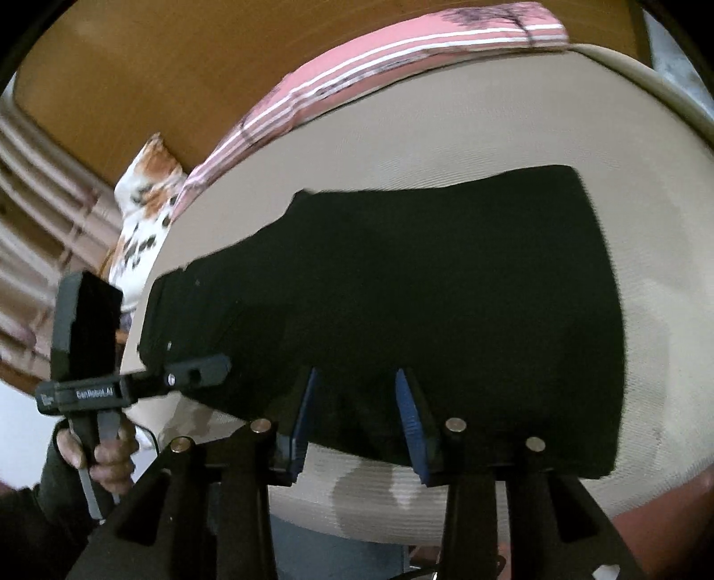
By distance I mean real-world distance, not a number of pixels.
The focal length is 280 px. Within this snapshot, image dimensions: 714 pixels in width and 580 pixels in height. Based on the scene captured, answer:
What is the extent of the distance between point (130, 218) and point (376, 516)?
3.938 ft

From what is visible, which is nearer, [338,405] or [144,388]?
[144,388]

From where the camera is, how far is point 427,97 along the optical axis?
11.83 inches

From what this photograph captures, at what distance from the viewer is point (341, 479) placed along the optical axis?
15.4 cm

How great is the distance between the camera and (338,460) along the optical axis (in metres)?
0.161

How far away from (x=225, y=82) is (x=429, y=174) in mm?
675

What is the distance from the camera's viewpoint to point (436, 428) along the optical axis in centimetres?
7.8

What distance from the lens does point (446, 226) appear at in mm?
191

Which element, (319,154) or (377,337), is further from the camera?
(319,154)

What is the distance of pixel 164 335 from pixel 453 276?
362 mm

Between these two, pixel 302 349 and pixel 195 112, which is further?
pixel 195 112

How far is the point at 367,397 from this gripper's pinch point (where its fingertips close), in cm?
4.2

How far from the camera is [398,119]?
0.996 ft

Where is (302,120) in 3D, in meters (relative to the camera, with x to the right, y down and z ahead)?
(-0.103, -0.357, 0.447)

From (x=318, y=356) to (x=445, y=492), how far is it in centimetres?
12.8

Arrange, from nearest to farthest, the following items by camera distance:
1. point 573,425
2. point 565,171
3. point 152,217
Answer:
point 573,425
point 565,171
point 152,217

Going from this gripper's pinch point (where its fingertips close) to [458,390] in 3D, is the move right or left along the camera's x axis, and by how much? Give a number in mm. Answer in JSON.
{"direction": "right", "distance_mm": 56}

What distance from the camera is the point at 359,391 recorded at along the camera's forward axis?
0.170 meters

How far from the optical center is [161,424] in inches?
11.20

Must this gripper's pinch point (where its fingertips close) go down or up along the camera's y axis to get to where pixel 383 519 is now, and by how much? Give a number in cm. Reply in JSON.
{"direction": "down", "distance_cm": 9.6}

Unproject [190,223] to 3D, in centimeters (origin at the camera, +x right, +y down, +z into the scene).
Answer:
(-39.5, -19.2, 55.9)

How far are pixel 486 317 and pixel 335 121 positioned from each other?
1.366 feet

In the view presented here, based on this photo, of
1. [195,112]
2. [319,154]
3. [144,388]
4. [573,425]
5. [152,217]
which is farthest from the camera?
[152,217]

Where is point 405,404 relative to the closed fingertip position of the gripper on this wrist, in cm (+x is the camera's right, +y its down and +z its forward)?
(1.9, 0.3, -2.9)

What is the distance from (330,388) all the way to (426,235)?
13.0 cm

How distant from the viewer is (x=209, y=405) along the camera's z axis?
0.239 m

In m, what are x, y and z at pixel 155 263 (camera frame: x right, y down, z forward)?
(-0.554, -0.111, 0.614)
